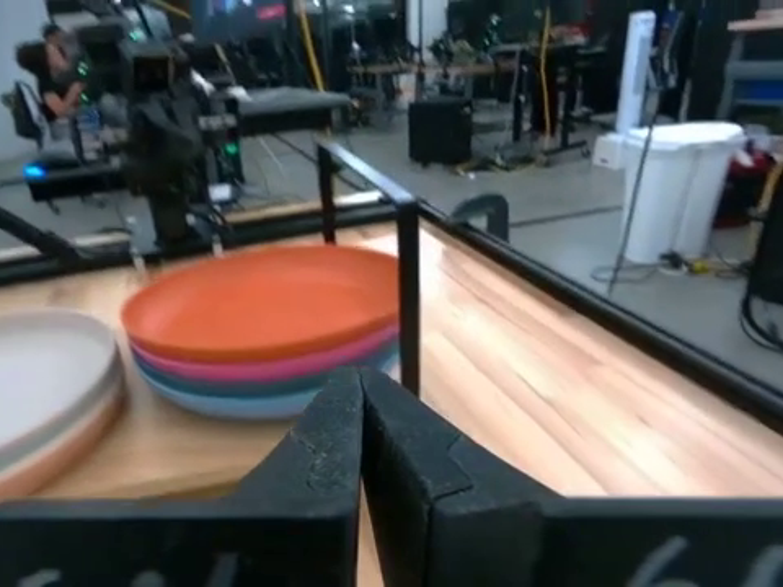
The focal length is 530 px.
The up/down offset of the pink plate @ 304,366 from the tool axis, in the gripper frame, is 0.08 m down.
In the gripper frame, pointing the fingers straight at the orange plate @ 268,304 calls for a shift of 0.05 m to the left and 0.10 m down.
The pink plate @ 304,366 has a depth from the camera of 0.28 m.
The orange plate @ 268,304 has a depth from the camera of 0.42 m.
